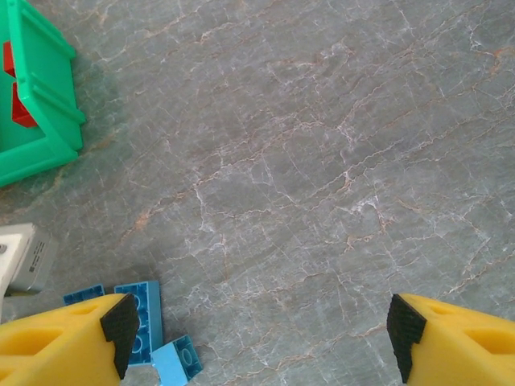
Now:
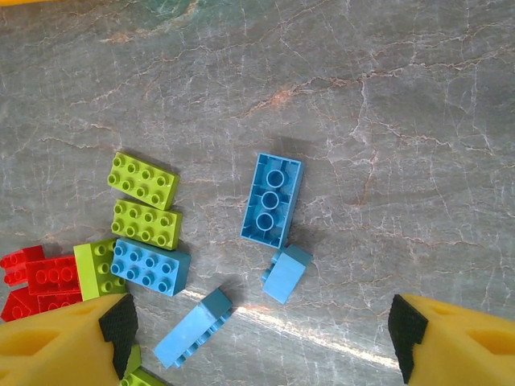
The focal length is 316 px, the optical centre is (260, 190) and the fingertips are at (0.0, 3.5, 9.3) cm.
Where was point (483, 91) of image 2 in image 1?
[272, 168]
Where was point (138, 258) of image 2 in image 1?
out of view
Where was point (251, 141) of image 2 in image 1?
[128, 263]
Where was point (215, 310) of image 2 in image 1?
out of view
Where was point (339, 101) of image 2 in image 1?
[184, 208]
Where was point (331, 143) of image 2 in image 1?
[188, 241]
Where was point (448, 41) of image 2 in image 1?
[239, 145]
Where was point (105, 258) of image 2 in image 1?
out of view
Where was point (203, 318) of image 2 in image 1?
out of view
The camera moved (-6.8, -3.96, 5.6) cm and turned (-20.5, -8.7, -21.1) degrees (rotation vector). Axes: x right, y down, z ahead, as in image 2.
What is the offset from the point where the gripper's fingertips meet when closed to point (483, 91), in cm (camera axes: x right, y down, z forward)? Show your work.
In image 1: (272, 168)
Lens distortion: small
Without the rotation = (272, 168) rotated by (20.5, 8.7, 21.1) degrees = (354, 63)
Parallax in x = 354 − 483 = -129 px
Pixels from centre = 354 − 260 = 94 px
Depth = (focal length × move right − pixels from centre × move ahead) ÷ parallax = (316 × (-6.8) − 94 × 5.6) ÷ (-129) = (-2148.8 − 526.4) ÷ (-129) = -2675.2 ÷ (-129) = 20.7 cm
Right of the camera ≈ 14.8 cm
Down from the camera ≈ -6.6 cm
From the fingertips = (right, down, depth) − fingertips = (14.8, -6.6, 20.7) − (0.0, 3.5, 9.3) = (14.8, -10.1, 11.4) cm
Would closing now pinch that exact spot? no
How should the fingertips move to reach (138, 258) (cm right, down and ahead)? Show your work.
In image 1: out of view, so can't triangulate
Depth by eye ≈ 26.1 cm
Right of the camera = (x − centre x) × depth ÷ focal length = (138 − 260) × 26.1 ÷ 316 = -10.1 cm
Down from the camera = (y − centre y) × depth ÷ focal length = (258 − 190) × 26.1 ÷ 316 = 5.6 cm
From the fingertips = (right, down, depth) − fingertips = (-10.1, 5.6, 26.1) − (0.0, 3.5, 9.3) = (-10.1, 2.1, 16.8) cm
Would closing now pinch that exact spot? no
